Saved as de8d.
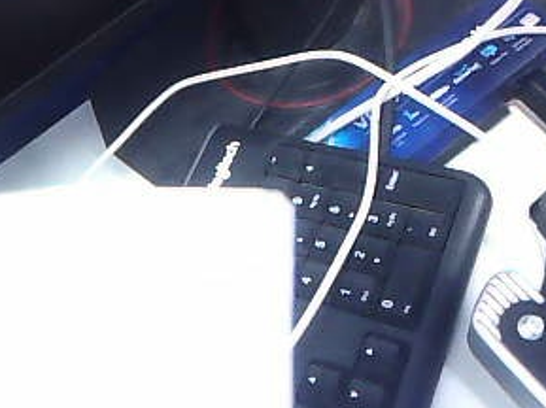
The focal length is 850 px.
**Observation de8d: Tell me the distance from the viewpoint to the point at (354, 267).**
379 millimetres

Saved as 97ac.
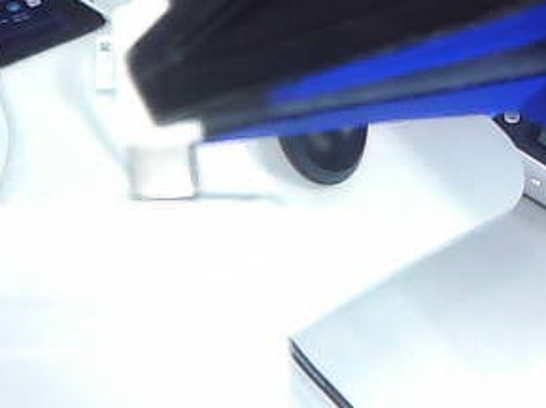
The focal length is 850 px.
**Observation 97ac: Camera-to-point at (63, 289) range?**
92 millimetres

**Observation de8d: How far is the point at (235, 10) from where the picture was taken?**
460 millimetres

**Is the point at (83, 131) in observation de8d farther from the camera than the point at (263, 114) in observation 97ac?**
Yes

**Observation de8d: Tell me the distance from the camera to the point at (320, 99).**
463 millimetres

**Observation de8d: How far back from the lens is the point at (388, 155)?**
408 millimetres

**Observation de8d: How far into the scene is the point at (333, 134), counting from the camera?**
447 millimetres

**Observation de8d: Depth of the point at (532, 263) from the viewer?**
402 millimetres

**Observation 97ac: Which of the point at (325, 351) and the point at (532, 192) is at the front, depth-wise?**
The point at (325, 351)

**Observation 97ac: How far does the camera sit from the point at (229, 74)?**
104 millimetres

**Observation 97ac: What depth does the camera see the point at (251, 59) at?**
103 millimetres

